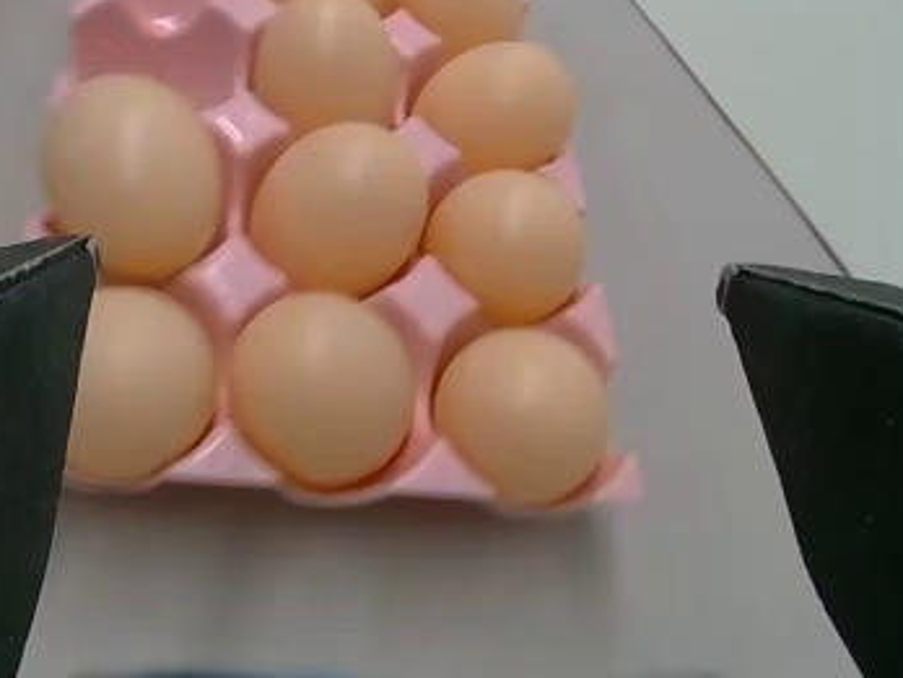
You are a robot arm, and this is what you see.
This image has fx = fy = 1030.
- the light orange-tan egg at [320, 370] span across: 0.04 m
